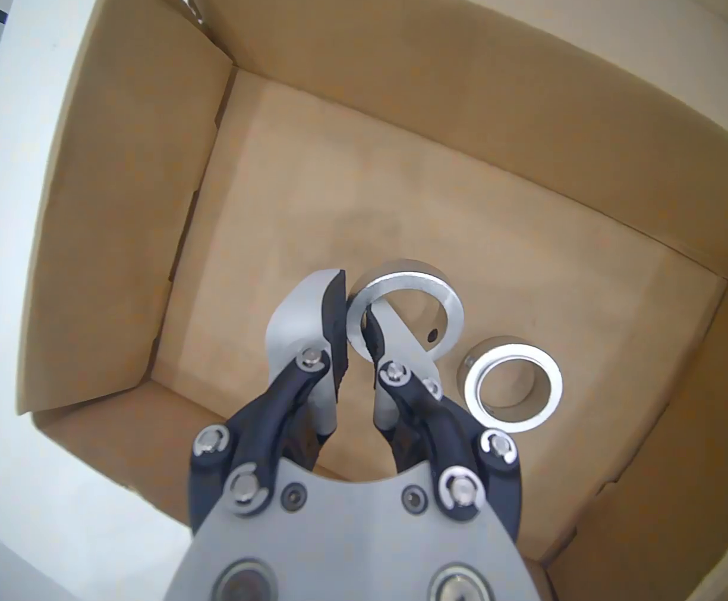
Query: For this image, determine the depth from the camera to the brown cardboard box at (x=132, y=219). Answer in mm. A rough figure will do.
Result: 133 millimetres
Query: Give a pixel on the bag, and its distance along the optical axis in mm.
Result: not visible
